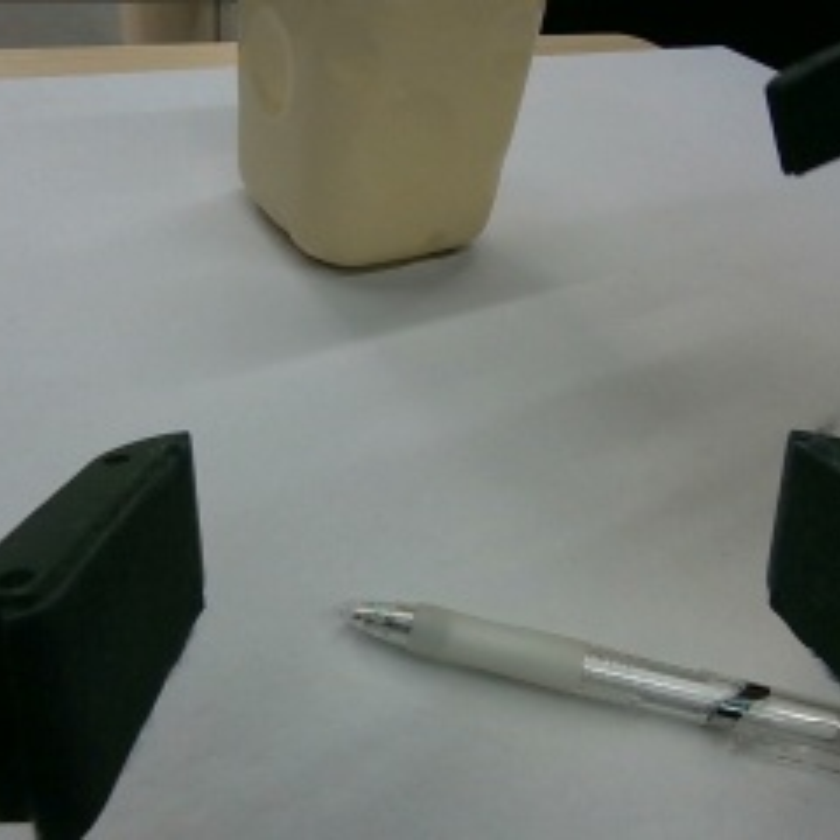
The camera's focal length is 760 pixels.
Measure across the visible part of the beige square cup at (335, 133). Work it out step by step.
Real size ≈ 9.7 cm
Edge pixels: (239, 133), (509, 133)
Size in the image = 509 − 239 = 270 px
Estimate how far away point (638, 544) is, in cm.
20.8
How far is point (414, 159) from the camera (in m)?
0.253
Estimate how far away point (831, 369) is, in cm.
29.3
